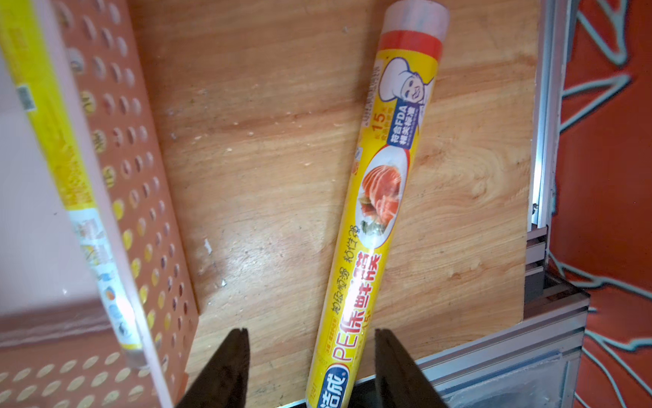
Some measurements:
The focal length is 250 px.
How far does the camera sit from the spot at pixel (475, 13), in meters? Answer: ~0.19 m
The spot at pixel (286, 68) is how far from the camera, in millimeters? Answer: ~177 mm
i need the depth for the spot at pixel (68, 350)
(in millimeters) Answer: ~181 mm
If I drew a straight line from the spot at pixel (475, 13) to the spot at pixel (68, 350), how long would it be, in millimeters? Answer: ~381 mm
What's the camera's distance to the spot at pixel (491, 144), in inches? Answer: ~9 in
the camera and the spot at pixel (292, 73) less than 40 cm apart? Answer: Yes
